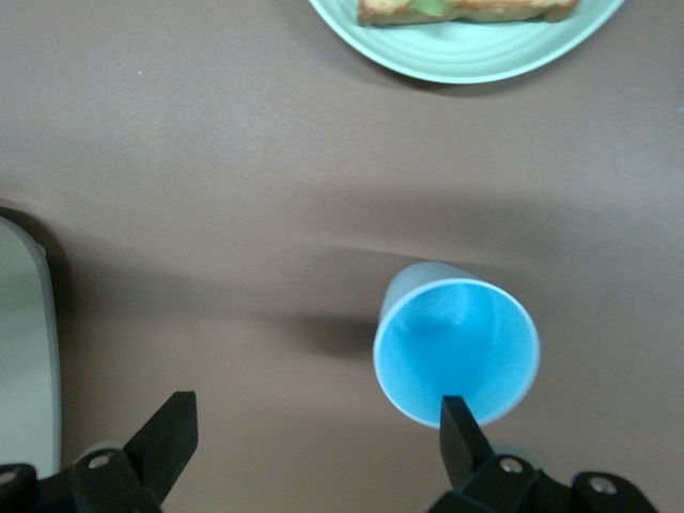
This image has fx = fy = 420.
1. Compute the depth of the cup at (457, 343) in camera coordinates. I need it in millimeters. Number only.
269
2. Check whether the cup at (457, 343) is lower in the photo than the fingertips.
no
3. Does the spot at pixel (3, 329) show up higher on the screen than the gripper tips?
yes
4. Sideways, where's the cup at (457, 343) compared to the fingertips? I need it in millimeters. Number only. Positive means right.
83
